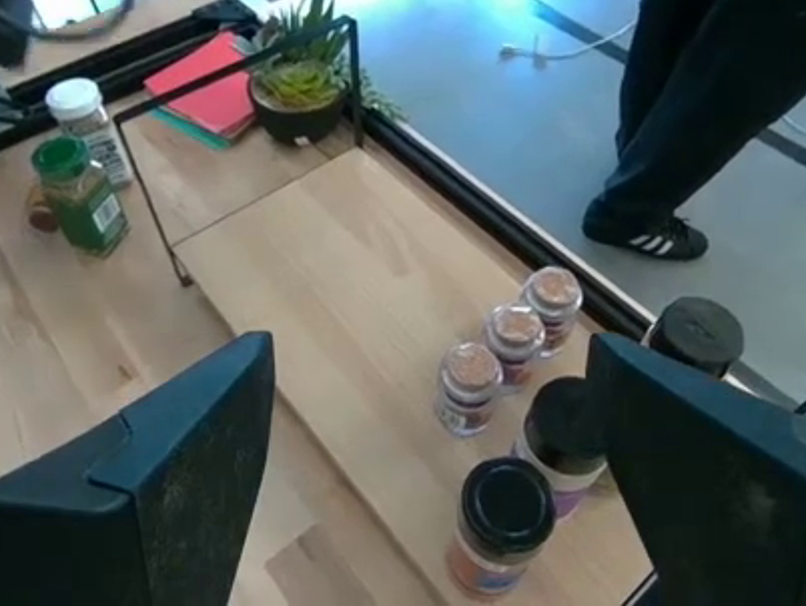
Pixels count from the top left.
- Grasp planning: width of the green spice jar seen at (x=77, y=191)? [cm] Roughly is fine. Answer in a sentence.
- The width of the green spice jar seen at (x=77, y=191) is 5cm.
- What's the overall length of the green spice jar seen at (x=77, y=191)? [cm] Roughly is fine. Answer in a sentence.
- Judging from the image, the green spice jar seen at (x=77, y=191) is about 11cm long.
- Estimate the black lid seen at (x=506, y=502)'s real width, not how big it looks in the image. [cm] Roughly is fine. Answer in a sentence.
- A grasp on the black lid seen at (x=506, y=502) requires a jaw opening of about 4cm.
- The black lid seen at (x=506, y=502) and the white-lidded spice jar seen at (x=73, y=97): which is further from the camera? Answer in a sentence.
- Comparing the black lid seen at (x=506, y=502) with the white-lidded spice jar seen at (x=73, y=97), the object at greater depth is the white-lidded spice jar.
